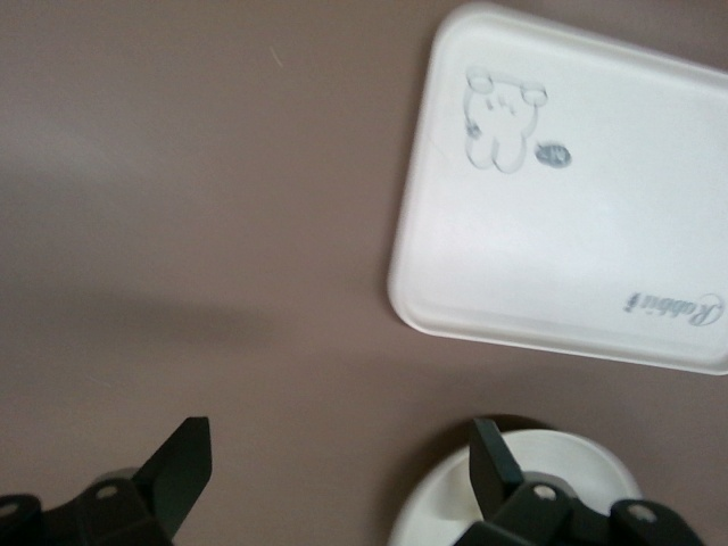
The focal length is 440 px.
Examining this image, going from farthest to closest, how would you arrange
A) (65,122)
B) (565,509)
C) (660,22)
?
(660,22), (65,122), (565,509)

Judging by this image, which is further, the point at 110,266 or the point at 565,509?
the point at 110,266

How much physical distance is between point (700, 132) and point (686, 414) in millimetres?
226

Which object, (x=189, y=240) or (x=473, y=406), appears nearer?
(x=189, y=240)

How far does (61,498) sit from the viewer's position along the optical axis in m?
0.301

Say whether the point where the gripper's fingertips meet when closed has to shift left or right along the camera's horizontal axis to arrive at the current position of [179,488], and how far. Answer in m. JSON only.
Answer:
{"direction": "left", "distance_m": 0.044}

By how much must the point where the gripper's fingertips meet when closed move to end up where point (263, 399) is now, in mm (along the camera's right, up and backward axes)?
(-64, -24, -149)

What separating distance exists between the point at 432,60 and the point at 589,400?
28.4cm

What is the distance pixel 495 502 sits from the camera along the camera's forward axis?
0.119 m

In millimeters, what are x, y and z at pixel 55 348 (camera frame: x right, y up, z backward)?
(-207, -47, -289)

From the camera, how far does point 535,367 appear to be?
34.0 cm

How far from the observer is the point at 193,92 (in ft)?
0.931

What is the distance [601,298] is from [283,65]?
11.19 inches

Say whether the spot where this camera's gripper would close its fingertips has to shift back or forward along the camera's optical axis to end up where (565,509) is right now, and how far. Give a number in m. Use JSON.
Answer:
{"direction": "back", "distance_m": 0.065}

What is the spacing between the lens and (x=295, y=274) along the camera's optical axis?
0.306m

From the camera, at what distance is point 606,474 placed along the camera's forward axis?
13.74 inches

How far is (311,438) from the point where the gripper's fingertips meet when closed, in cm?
16.9

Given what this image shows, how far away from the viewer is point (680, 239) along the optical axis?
1.105 feet

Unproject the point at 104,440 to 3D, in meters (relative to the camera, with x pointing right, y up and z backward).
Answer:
(-0.181, -0.112, -0.300)

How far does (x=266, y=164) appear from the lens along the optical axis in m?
0.295

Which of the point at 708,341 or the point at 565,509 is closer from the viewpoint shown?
the point at 565,509

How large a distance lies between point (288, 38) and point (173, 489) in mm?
273

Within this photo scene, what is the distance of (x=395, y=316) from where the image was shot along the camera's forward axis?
31.9cm

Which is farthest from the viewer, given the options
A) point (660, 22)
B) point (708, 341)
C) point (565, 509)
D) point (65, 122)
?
point (708, 341)

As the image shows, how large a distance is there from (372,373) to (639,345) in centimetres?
21.4

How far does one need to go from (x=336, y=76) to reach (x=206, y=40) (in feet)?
0.281

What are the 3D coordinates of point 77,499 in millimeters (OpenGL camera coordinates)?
(-69, -53, -104)
